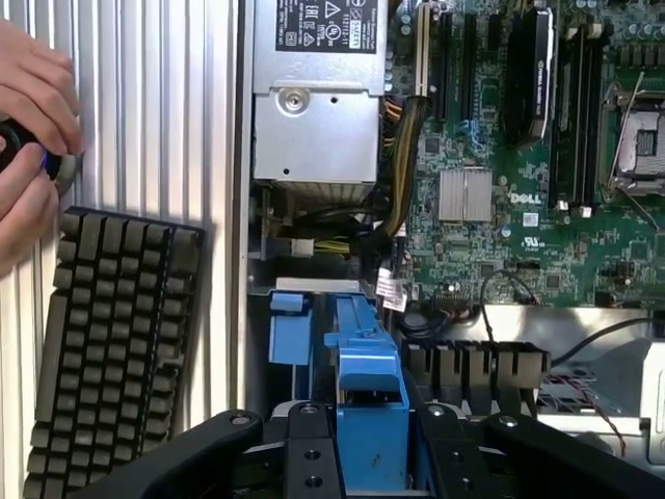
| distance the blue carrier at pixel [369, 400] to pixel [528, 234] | 0.290 m |
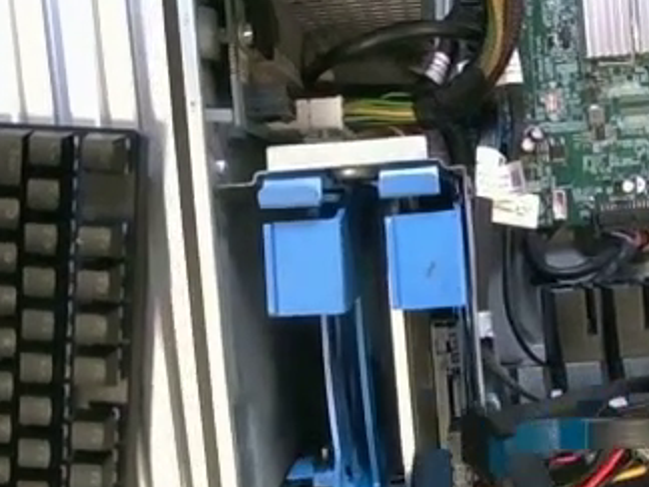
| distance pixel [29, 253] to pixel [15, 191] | 0.028 m |
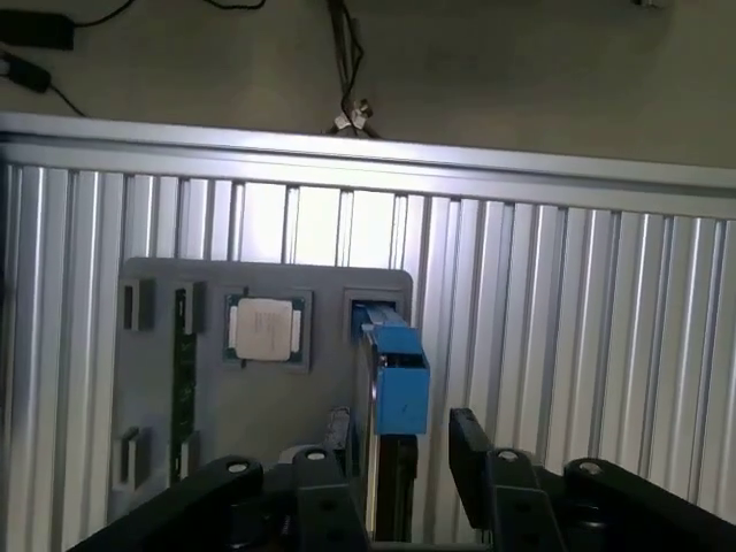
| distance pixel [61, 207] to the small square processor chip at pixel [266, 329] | 0.174 m |
